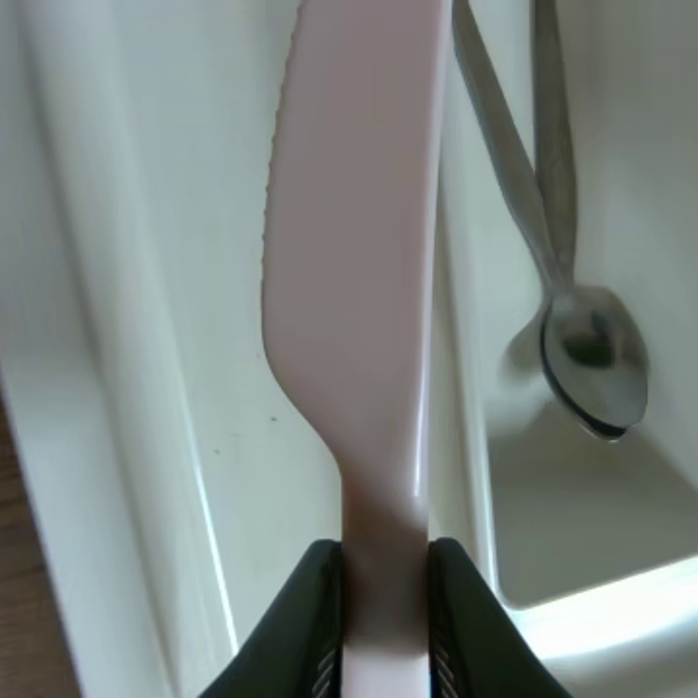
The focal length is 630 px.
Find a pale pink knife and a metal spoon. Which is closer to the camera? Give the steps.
Pale pink knife: pixel (353, 167), depth ≈ 8.0 cm
Metal spoon: pixel (594, 357), depth ≈ 19.6 cm
Comparison: 8.0 < 19.6
Closer: pale pink knife
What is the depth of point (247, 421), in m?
0.180
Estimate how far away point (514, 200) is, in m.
0.190
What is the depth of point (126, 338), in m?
0.166
